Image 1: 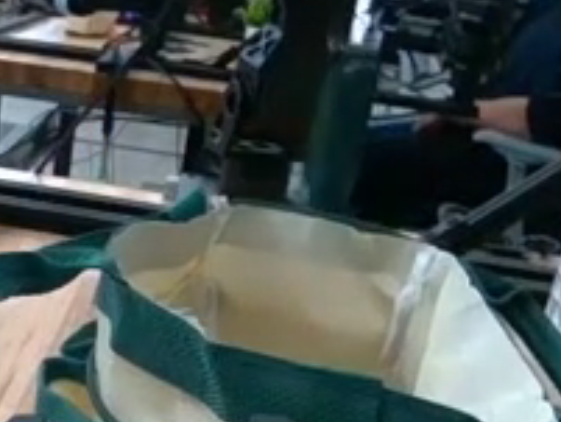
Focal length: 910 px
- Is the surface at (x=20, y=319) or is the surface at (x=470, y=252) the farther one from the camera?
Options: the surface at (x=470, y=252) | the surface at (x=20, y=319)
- the surface at (x=470, y=252)
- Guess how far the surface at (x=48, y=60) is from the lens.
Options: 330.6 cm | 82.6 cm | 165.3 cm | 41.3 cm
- 165.3 cm
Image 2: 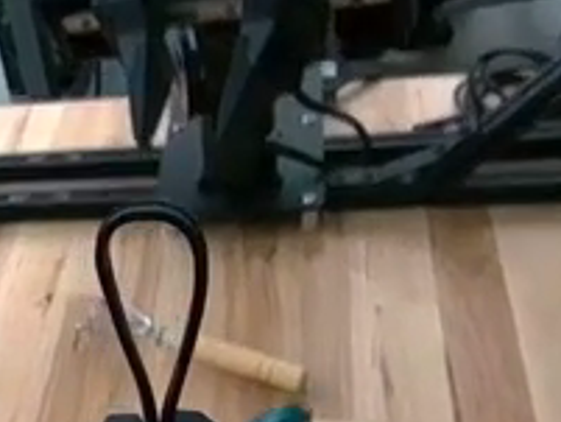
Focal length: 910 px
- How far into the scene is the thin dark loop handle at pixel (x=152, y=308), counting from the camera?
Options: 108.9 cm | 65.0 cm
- 65.0 cm
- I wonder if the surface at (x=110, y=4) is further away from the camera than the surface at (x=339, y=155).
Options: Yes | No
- No
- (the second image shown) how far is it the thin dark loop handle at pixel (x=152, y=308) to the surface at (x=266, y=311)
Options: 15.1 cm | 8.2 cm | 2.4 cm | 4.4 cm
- 8.2 cm
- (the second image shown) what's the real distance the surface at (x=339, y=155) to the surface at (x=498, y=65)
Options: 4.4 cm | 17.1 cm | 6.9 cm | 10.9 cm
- 17.1 cm
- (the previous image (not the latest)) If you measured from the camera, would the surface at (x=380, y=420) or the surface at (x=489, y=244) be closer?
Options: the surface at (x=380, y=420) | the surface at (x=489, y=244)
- the surface at (x=380, y=420)
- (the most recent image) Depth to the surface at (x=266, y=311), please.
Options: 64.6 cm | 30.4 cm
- 64.6 cm
